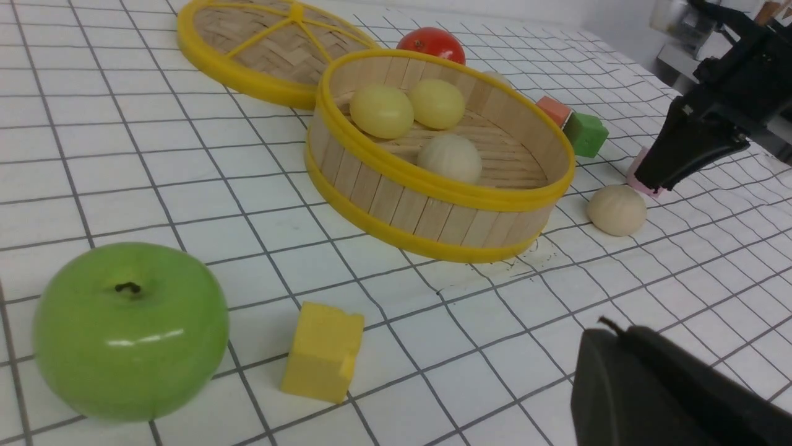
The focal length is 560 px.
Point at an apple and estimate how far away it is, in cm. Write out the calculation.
Location: (130, 319)
Endpoints: (130, 242), (130, 420)
Apparent span = 420 - 242 = 178 px
Physical span: about 7.7 cm
Distance from the camera = focal length * physical span / apparent span = 560 * 7.7 / 178 = 24.2 cm
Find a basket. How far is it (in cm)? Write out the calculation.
Location: (452, 220)
Endpoints: (315, 110), (554, 205)
Apparent span = sqrt((554 - 315)^2 + (205 - 110)^2) = 257 px
Physical span: about 19.7 cm
Distance from the camera = focal length * physical span / apparent span = 560 * 19.7 / 257 = 42.9 cm
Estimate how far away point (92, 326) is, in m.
0.219
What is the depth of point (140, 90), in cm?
46.3
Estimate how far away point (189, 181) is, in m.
0.397
